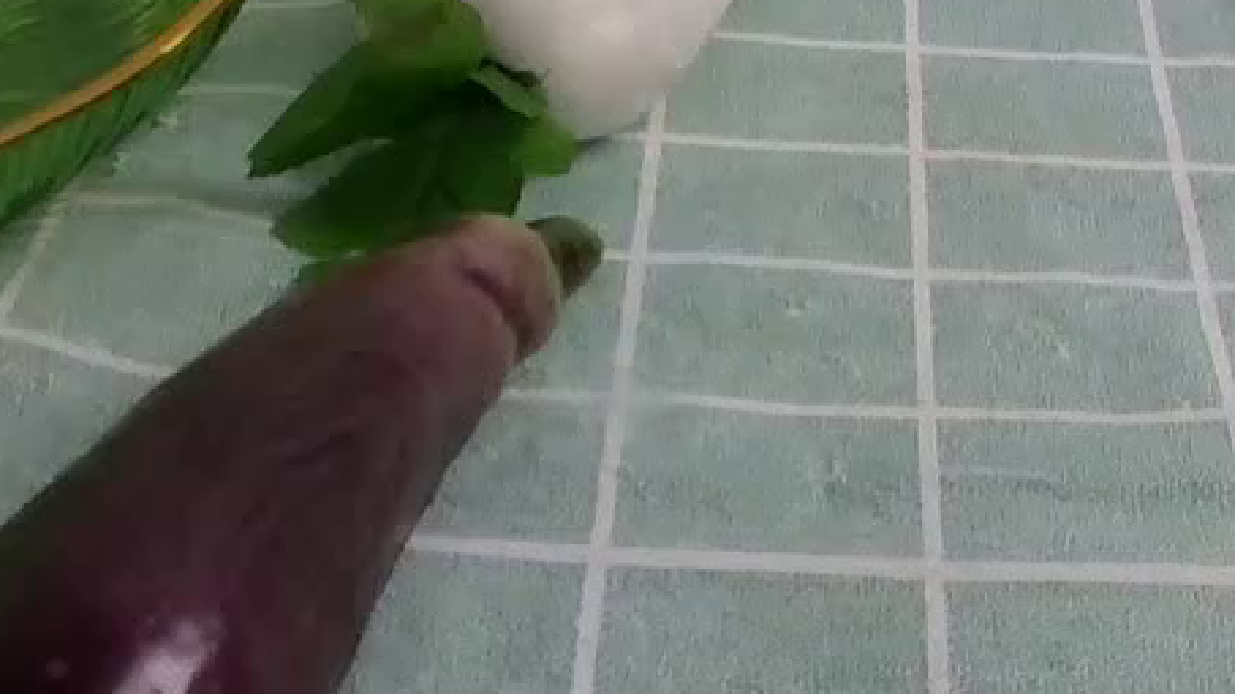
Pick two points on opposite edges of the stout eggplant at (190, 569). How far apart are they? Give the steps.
Physical span ~ 4.1 cm
Edge pixels: (45, 488), (349, 658)
Span in the image = sqrt((349 - 45)**2 + (658 - 488)**2) = 348 px
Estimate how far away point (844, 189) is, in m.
0.436
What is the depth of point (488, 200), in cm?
39.7
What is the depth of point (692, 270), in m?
0.411
